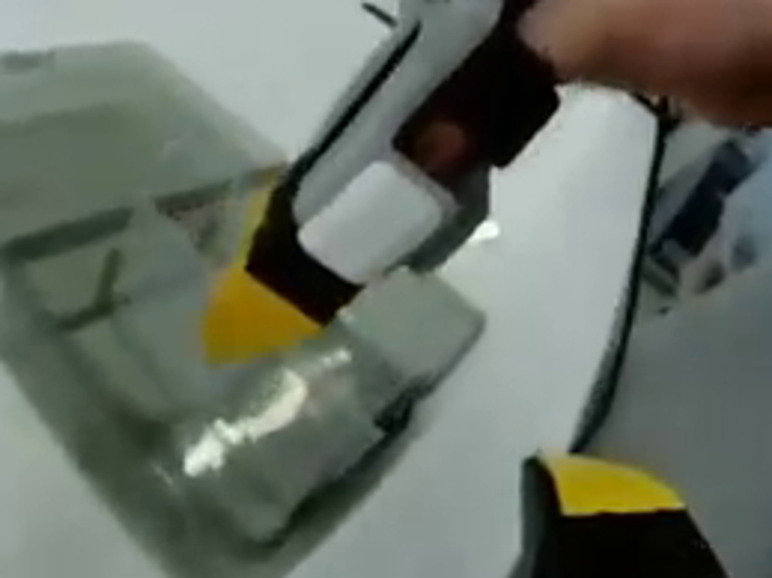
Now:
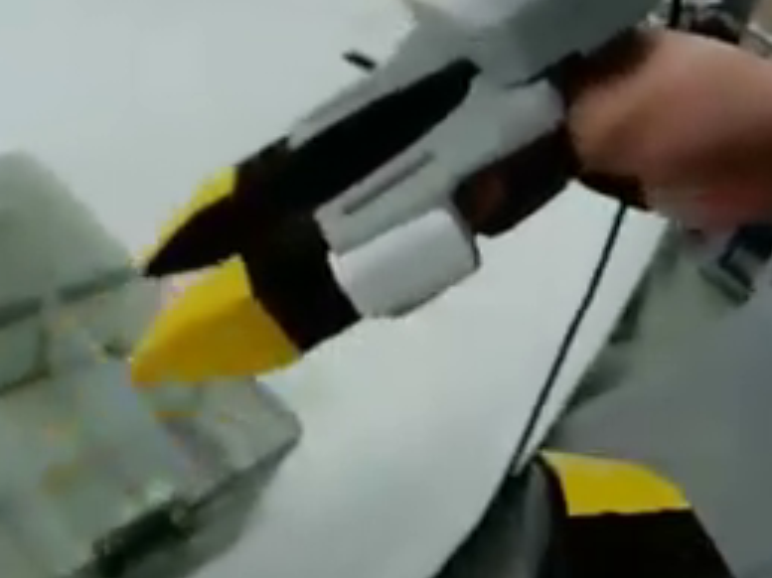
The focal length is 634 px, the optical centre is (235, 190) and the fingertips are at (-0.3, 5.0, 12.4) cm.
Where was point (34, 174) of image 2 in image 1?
[156, 65]
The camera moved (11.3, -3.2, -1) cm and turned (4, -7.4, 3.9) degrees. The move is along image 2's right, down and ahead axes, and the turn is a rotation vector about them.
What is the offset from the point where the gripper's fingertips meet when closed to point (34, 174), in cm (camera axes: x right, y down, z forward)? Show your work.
Match in image 1: (156, 65)
Lens distortion: small
With the camera's turn undone = (156, 65) rotated by (-4, 7.4, -3.9) degrees = (232, 114)
Disparity in x = 232 - 34 = 198 px
Pixels from centre = 232 - 235 = -3 px
Depth = (focal length · move right - pixels from centre · move ahead) / disparity = (634 · 11.3 - (-3) · (-1)) / 198 = (7164.2 - 3) / 198 = 7161.2 / 198 = 36.2 cm
Right of the camera ≈ -11.9 cm
Down from the camera ≈ -1.0 cm
From the fingertips = (right, down, depth) - fingertips = (-11.9, -1.0, 36.2) - (-0.3, 5.0, 12.4) = (-11.6, -6.0, 23.8) cm
If I closed now, would that point be between the fingertips? no
